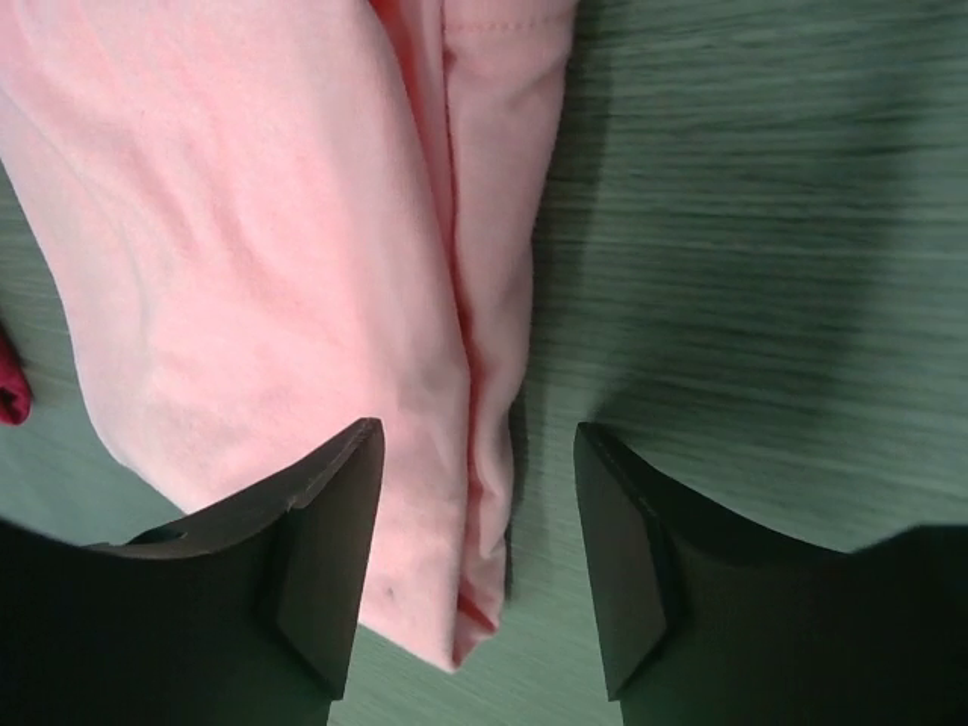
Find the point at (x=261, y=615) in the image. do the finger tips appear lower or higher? Higher.
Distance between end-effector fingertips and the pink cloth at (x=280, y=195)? 7.4 cm.
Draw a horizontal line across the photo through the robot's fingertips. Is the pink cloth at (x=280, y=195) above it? Yes.
